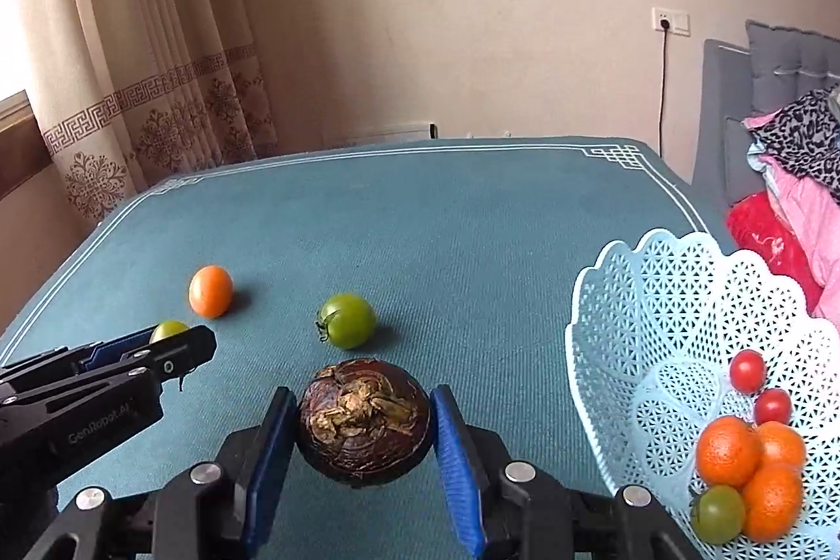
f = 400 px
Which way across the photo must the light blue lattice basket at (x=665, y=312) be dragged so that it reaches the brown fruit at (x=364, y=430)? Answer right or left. left
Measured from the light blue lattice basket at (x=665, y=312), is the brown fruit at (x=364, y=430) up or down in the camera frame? down
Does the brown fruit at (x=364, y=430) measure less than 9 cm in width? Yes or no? Yes.
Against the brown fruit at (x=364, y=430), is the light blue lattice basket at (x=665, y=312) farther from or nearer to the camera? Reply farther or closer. farther
